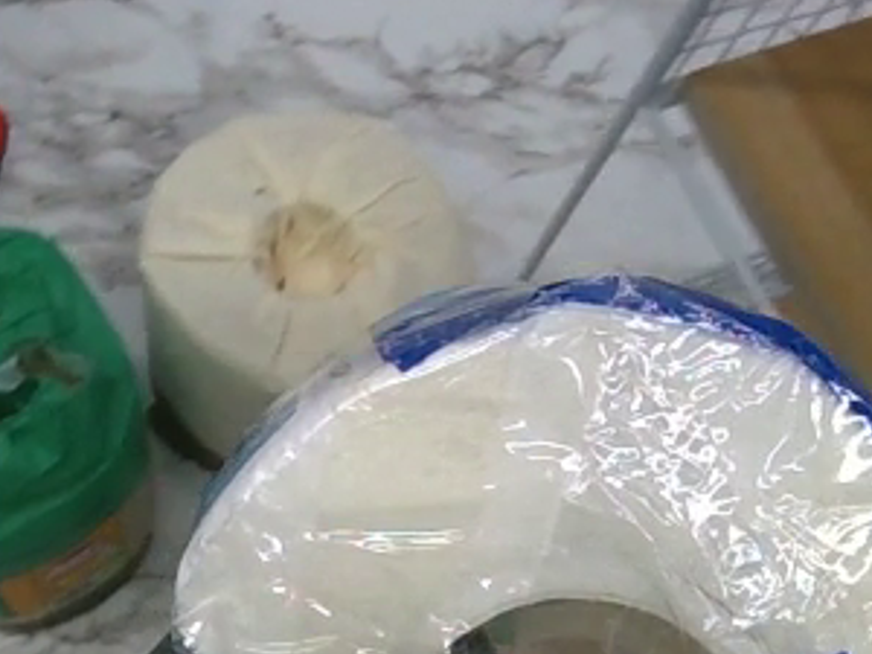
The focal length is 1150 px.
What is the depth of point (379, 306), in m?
0.388
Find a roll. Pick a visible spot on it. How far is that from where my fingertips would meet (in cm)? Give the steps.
Where the fingertips would meet: at (335, 651), depth ≈ 14.9 cm
Roll: at (295, 231), depth ≈ 40.3 cm
Ahead = object depth - fingertip depth = 40.3 - 14.9 = 25.4 cm
Right of the fingertips ≈ -2.5 cm
Down from the fingertips ≈ -11.4 cm
Total distance = sqrt(ahead^2 + right^2 + down^2) = sqrt(25.4^2 + (-2.5)^2 + (-11.4)^2) = 28.0 cm
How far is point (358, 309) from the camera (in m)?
0.388
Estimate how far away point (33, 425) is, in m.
0.331
